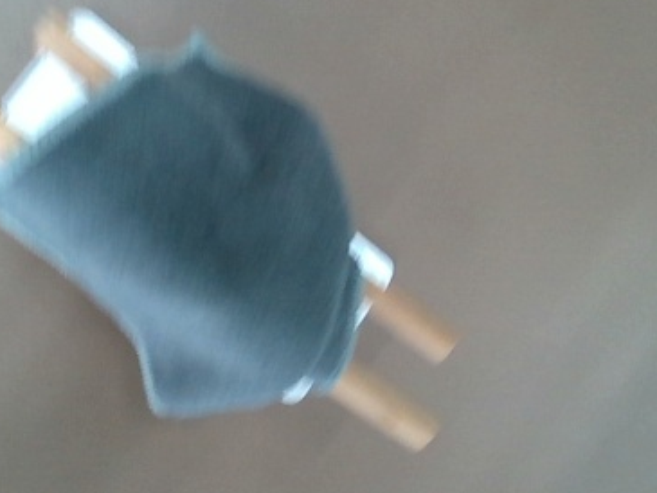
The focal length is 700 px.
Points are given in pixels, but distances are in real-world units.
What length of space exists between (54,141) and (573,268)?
379 mm

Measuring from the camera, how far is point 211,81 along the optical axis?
25.8 centimetres

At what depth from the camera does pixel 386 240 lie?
44.0 centimetres

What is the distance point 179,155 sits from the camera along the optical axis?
23.8 centimetres

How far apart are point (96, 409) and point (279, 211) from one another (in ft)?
0.679

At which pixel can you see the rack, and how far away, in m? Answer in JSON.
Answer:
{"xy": [391, 411], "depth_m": 0.323}

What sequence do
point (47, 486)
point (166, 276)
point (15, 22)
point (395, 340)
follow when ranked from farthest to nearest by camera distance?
point (395, 340) > point (47, 486) > point (15, 22) > point (166, 276)

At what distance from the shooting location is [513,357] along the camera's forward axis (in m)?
0.490

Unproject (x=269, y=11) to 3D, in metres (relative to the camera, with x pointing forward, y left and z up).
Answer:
(0.390, 0.034, 0.131)

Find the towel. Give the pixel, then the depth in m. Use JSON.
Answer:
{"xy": [198, 231], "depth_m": 0.242}

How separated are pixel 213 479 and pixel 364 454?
0.101m

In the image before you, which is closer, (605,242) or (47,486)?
(47,486)

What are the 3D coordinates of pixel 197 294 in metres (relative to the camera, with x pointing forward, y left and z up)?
(0.245, 0.047, -0.017)

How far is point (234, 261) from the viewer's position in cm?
24.9

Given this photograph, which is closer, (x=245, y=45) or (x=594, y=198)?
(x=245, y=45)

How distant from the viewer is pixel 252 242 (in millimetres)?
252

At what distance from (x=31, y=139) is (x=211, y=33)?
175 mm

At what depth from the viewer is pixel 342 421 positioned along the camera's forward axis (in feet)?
1.481

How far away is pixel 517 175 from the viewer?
1.530ft
